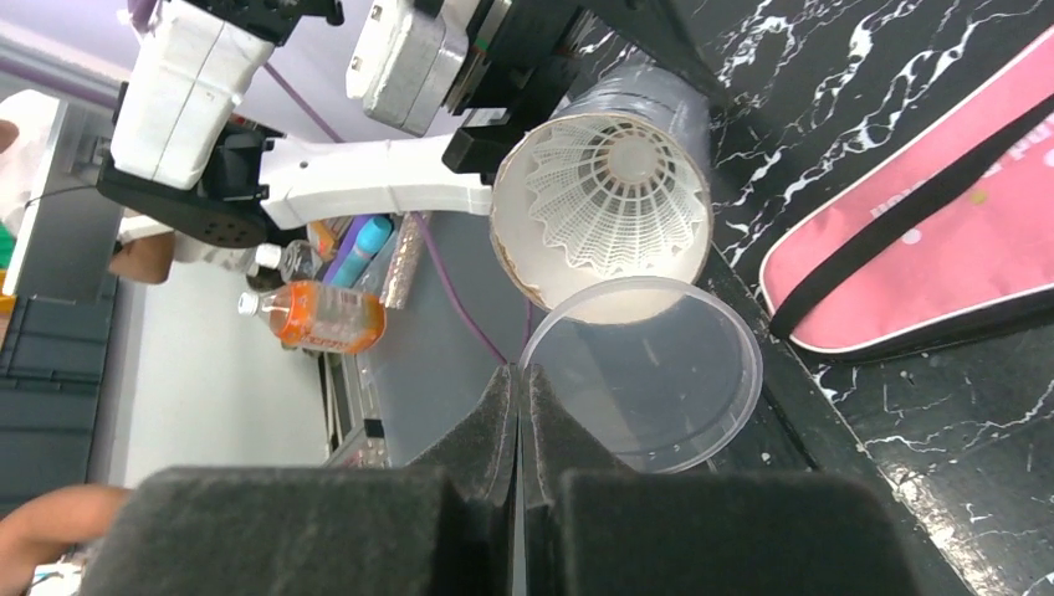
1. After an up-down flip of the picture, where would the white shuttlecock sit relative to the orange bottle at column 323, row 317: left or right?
Right.
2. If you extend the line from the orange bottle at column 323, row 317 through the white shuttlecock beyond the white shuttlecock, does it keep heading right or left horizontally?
Right.
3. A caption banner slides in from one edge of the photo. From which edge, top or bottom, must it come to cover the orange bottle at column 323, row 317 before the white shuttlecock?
Bottom.
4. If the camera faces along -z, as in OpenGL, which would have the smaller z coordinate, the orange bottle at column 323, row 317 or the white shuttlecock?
The orange bottle.
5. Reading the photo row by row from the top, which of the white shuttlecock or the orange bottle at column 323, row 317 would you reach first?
The white shuttlecock.
